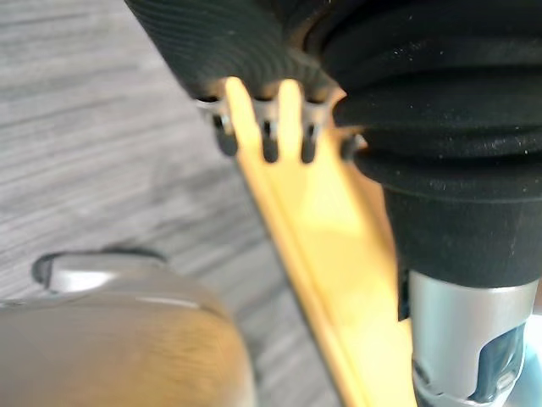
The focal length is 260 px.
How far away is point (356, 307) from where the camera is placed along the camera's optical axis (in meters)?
0.403

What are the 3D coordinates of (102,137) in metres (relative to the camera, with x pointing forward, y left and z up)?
(0.472, 0.327, 0.139)

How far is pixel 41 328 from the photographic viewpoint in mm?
120

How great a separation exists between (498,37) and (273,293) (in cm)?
56.6

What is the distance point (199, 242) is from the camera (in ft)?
1.689

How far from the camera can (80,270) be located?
0.424 meters

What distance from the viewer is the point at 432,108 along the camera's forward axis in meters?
0.048

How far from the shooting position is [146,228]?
0.480 metres

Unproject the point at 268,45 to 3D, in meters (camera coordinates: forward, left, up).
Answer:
(0.078, 0.003, 0.051)

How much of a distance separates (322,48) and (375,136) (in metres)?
0.027

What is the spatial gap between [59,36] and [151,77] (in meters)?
0.166

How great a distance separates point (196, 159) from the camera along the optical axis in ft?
1.756

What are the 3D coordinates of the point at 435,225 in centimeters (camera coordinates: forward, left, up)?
(6.6, -4.1, -0.3)

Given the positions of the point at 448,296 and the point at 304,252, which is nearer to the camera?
the point at 448,296

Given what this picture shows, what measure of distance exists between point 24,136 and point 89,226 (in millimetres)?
185

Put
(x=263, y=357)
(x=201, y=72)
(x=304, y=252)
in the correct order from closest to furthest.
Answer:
(x=201, y=72) → (x=304, y=252) → (x=263, y=357)

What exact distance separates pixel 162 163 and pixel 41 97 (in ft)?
0.728

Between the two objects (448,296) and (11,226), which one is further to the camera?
(11,226)

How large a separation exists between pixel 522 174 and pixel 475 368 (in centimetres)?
7.4

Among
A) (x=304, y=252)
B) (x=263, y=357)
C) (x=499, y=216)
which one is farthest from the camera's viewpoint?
(x=263, y=357)

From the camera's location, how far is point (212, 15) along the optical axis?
6.6cm

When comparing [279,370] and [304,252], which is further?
[279,370]

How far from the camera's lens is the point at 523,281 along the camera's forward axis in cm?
6.2
